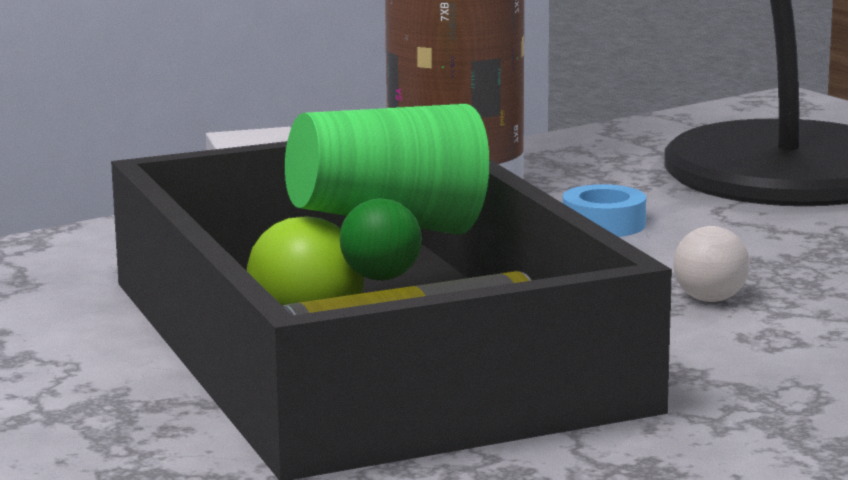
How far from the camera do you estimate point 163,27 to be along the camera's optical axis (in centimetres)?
169.1

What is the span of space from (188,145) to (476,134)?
68.7 cm

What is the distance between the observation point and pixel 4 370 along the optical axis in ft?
3.50

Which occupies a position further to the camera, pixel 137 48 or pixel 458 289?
pixel 137 48

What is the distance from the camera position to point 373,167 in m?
1.06

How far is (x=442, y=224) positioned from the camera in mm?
1095

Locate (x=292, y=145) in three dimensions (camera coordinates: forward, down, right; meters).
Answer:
(1.090, -0.051, -0.070)

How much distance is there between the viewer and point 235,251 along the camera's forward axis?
1.20 m

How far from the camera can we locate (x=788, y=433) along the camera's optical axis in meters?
0.98

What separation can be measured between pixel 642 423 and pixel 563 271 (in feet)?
0.36

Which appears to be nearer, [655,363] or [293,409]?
[293,409]

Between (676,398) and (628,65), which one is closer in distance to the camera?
(676,398)

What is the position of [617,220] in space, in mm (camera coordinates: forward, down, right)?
(1267, -12, 120)

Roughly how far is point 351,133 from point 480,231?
0.13m

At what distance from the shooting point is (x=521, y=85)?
1291 mm

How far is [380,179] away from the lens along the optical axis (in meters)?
1.07

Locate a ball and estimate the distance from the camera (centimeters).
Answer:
(380, 239), 104.2 centimeters

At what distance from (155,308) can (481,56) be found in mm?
276
